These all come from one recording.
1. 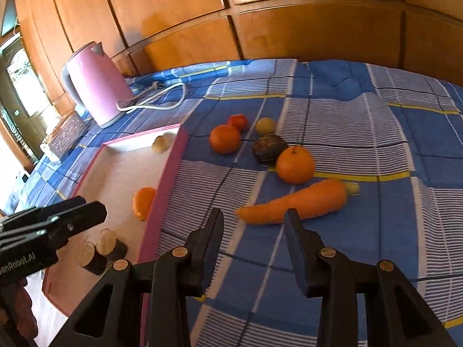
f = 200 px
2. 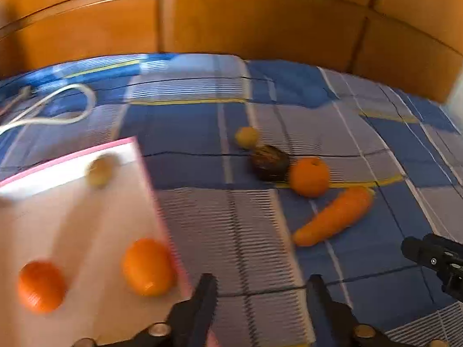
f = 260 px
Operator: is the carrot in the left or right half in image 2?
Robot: right
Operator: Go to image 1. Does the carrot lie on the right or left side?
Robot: right
